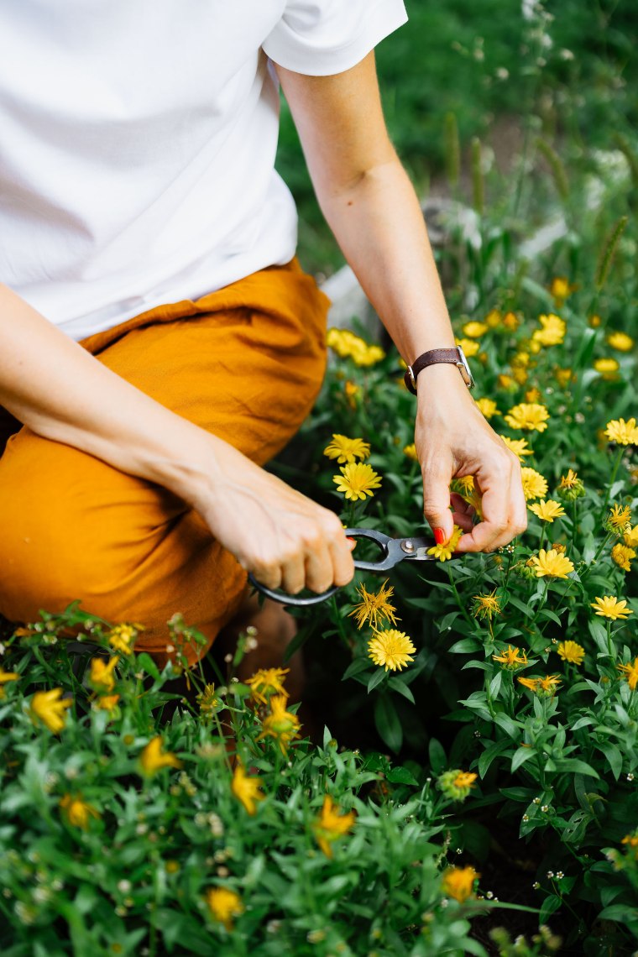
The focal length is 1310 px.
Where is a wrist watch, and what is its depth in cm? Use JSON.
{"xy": [437, 358], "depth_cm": 122.9}
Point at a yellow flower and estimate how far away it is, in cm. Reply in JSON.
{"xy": [331, 825], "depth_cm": 95.3}
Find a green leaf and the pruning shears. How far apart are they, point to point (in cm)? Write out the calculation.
Green leaf: pixel (388, 723), depth ≈ 124.3 cm
Pruning shears: pixel (382, 562), depth ≈ 113.6 cm
Gap in the image plane ≈ 15.9 cm
Depth gap = 124.3 − 113.6 = 10.7 cm
Straight-line distance = √(gap in the image plane² + depth gap²) = √(15.9² + 10.7²) = 19.2 cm
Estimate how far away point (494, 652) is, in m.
1.154
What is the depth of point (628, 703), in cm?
111.7
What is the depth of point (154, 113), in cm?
115.8
